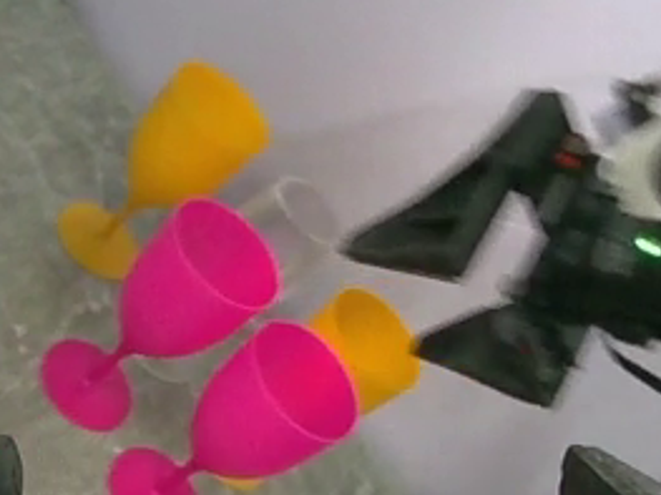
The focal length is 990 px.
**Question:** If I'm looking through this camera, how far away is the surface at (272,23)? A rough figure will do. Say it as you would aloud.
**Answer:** ninety-one centimetres

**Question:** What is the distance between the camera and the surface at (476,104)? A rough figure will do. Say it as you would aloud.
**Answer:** eighty-three centimetres

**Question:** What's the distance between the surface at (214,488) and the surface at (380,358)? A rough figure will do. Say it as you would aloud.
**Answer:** sixteen centimetres

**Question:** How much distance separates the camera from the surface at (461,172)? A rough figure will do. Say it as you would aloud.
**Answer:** forty-seven centimetres

